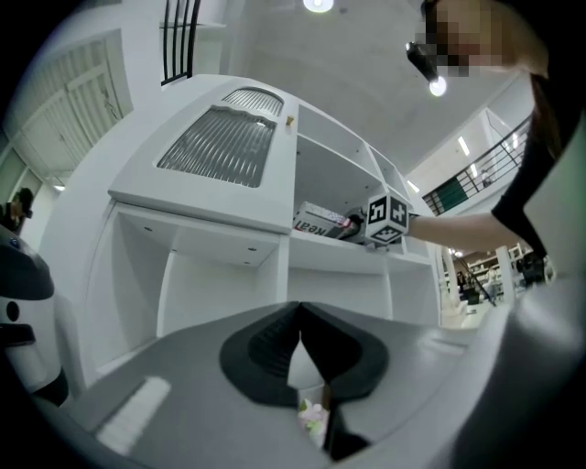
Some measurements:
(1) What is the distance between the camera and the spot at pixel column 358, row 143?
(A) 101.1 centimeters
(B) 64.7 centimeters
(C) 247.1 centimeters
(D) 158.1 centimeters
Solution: (B) 64.7 centimeters
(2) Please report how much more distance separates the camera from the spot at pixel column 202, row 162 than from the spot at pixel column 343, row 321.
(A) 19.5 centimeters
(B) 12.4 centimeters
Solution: (B) 12.4 centimeters
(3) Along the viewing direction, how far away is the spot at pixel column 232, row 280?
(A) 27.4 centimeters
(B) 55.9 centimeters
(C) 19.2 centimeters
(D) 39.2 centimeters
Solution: (D) 39.2 centimeters
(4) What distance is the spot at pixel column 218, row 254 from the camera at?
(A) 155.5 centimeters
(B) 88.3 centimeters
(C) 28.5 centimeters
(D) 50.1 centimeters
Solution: (C) 28.5 centimeters
